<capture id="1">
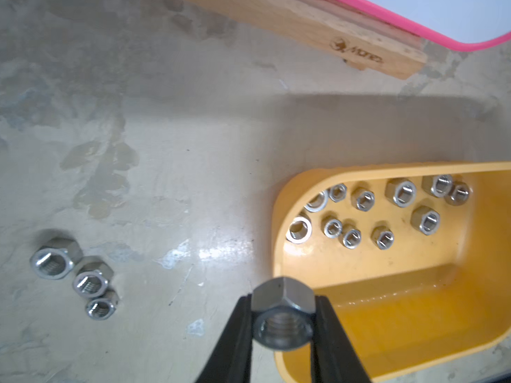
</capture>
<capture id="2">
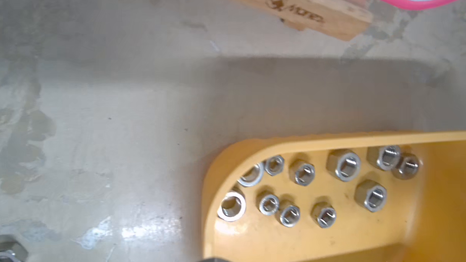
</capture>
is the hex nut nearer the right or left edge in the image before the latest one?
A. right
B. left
A
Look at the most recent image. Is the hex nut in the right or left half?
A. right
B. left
A
